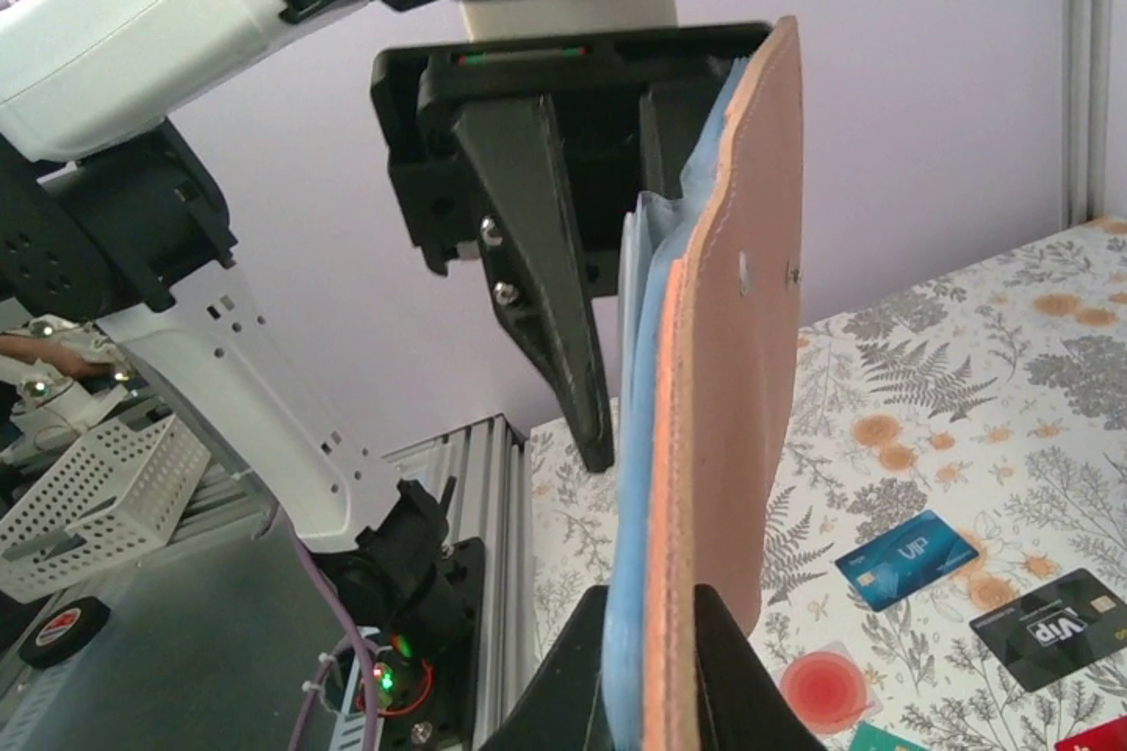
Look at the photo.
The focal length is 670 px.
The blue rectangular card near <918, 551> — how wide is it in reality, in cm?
Approx. 4.9 centimetres

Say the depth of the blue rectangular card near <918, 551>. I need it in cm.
Approx. 48.0 centimetres

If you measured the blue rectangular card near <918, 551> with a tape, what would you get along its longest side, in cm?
Approx. 8.4 centimetres

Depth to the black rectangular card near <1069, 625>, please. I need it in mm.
Approx. 405 millimetres

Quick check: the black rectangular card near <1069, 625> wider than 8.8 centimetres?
No

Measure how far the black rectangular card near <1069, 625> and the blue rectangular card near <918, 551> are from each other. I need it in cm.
Approx. 10.2 centimetres

